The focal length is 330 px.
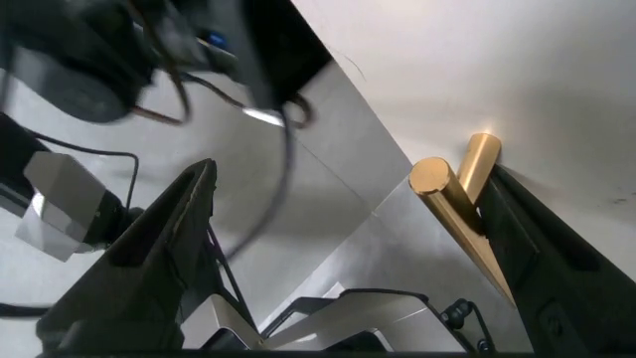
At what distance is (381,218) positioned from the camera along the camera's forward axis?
3.037ft

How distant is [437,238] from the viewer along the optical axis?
792 millimetres

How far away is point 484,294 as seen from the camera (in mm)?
667

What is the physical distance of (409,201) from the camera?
879 millimetres

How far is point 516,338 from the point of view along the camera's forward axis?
0.604 meters
